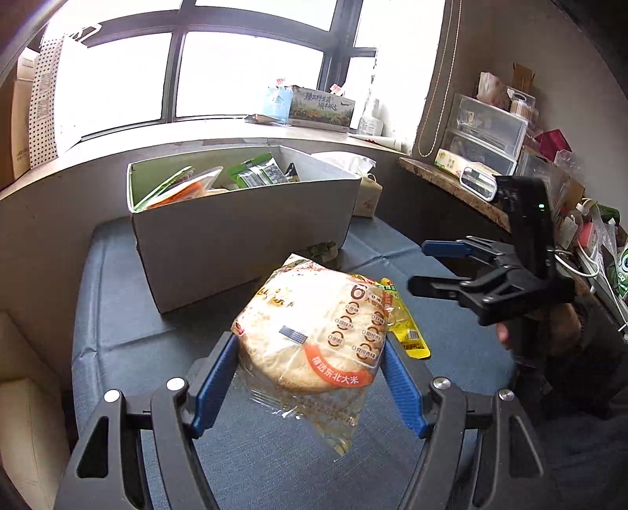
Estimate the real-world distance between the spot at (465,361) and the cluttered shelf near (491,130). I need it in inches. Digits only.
34.8
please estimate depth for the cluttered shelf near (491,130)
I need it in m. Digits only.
0.594
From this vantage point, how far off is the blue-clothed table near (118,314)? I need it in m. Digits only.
0.207
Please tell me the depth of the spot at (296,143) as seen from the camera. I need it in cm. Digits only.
49.9
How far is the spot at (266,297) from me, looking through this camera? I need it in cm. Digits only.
12.4
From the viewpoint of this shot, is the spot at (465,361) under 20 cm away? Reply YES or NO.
NO
